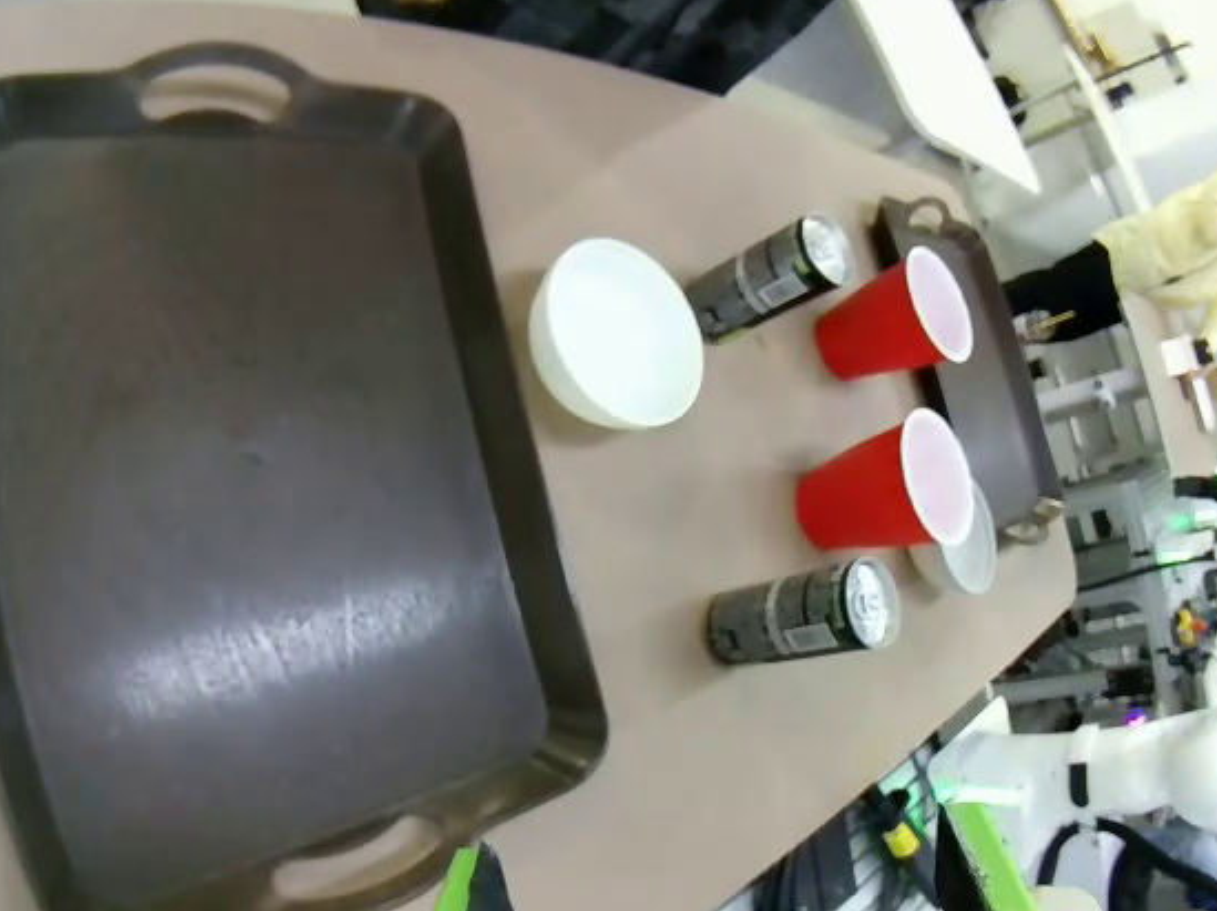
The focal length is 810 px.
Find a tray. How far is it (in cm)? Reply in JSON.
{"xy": [275, 621], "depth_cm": 31.8}
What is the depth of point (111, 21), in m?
0.282
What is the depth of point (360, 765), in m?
0.332
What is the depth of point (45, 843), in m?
0.221
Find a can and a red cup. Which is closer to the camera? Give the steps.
Can: pixel (799, 262), depth ≈ 47.9 cm
Red cup: pixel (907, 322), depth ≈ 59.5 cm
Depths: 47.9 < 59.5
Answer: can
